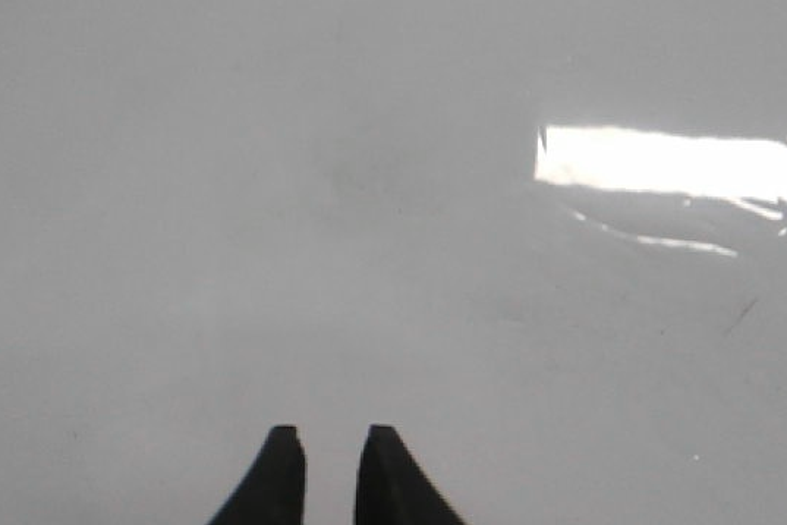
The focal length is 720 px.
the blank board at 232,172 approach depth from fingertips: 6.3 inches
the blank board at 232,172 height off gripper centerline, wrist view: 0.6 inches up
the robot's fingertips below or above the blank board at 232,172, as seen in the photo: below
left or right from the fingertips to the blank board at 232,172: left
